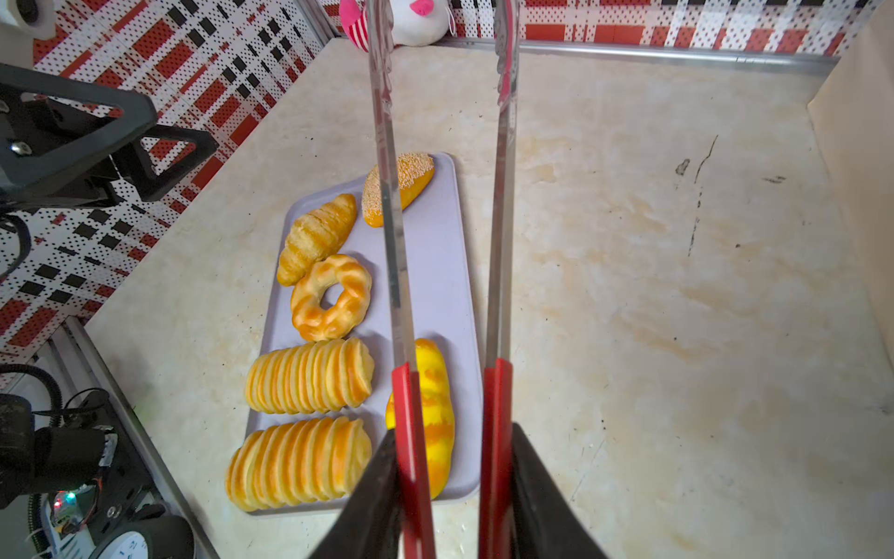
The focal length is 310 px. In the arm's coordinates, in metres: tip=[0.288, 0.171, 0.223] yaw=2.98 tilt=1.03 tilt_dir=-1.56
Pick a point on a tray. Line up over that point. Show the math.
Tray: pixel (433, 218)
Going straight down, the gripper lands at: (449, 452)
Offset right in the picture: about -0.075 m
Offset up in the picture: about 0.257 m
Picture right, in the arm's axes = (cos(yaw), sin(yaw)) = (cos(2.98), sin(2.98)) = (-0.987, 0.161)
Picture up, in the arm's axes = (-sin(yaw), cos(yaw)) = (-0.161, -0.987)
Move = offset right * picture right + offset up * picture up = -0.075 * (-0.987, 0.161) + 0.257 * (-0.161, -0.987) = (0.033, -0.266) m
Target = tip + move = (0.288, 0.171) + (0.033, -0.266) = (0.321, -0.095) m
Distance to move = sqrt(0.033^2 + (-0.266)^2) = 0.268 m
Lined up before moving (within 0.02 m)? 0.268 >= 0.02, so no
